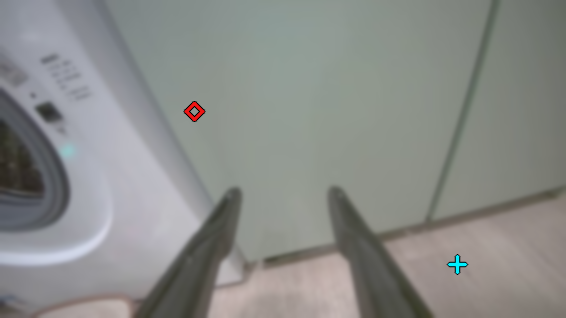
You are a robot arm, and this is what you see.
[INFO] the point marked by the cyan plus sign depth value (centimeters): 49
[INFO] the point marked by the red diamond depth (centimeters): 27
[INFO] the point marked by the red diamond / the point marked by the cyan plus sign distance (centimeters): 63
